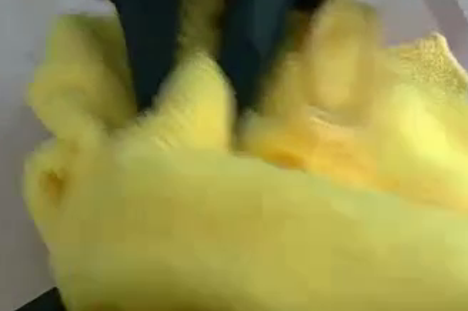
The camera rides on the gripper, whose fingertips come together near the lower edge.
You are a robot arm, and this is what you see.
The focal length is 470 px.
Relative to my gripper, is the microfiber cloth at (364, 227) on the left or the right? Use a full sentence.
The microfiber cloth at (364, 227) lies to the gripper's right.
